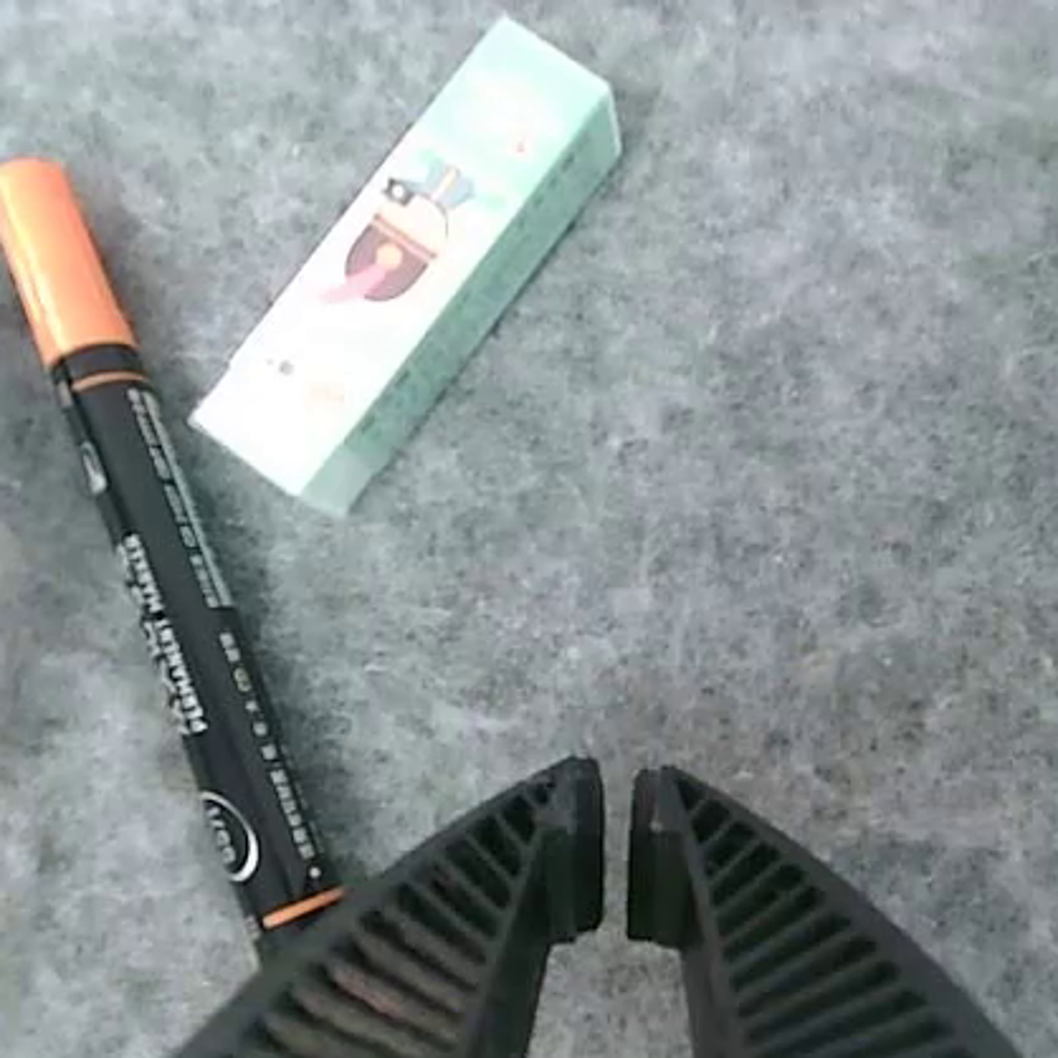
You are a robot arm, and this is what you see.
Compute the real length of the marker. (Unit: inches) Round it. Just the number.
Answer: 4
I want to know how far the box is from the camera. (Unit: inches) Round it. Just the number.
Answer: 5
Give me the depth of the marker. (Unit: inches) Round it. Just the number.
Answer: 5
